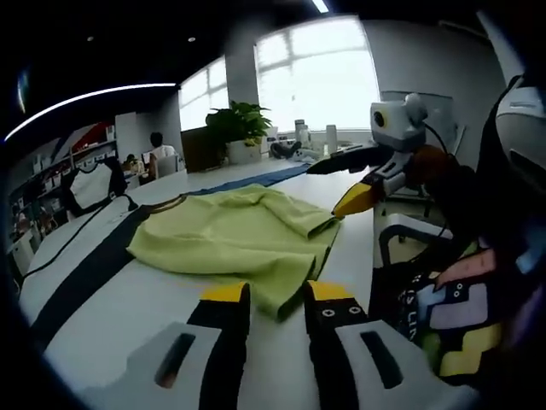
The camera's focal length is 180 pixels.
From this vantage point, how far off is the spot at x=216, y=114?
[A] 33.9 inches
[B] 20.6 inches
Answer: [A] 33.9 inches
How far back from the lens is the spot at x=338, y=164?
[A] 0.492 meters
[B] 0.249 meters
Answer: [B] 0.249 meters
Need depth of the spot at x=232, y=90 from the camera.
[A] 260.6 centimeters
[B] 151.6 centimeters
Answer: [A] 260.6 centimeters
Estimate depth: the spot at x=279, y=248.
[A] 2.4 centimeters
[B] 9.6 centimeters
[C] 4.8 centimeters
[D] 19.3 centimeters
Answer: [D] 19.3 centimeters
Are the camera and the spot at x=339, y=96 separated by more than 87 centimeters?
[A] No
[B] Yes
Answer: [B] Yes
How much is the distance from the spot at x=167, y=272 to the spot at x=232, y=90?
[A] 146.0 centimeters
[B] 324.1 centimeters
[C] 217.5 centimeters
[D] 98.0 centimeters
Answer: [B] 324.1 centimeters
